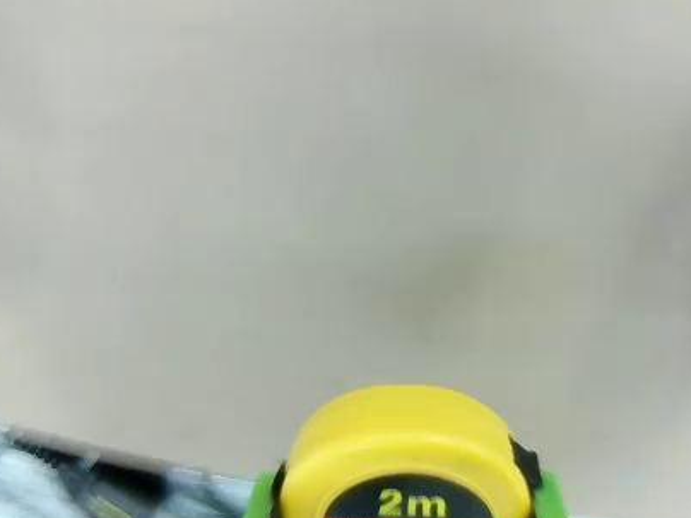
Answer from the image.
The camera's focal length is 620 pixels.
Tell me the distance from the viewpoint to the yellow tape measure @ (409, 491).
Close to 116 mm.

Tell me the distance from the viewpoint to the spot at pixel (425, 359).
Close to 277 mm.

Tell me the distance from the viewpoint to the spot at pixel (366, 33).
Close to 215 mm.

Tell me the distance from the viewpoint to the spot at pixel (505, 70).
Close to 216 mm.

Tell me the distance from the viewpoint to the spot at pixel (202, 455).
Close to 318 mm.

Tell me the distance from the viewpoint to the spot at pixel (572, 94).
Close to 217 mm.

